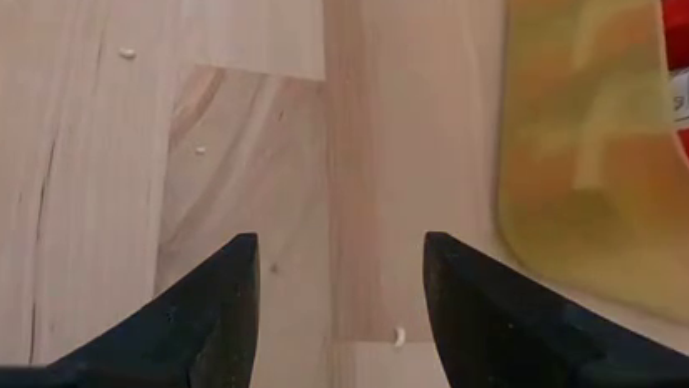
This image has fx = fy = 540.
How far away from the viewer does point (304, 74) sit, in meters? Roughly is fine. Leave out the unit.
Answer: 0.17
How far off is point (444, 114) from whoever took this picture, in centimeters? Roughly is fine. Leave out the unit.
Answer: 18
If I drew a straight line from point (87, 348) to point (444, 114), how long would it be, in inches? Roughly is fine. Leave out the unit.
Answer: 6
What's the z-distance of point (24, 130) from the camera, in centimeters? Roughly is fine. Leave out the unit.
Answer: 13
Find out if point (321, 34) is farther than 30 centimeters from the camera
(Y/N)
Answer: N
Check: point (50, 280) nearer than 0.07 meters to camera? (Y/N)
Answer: N
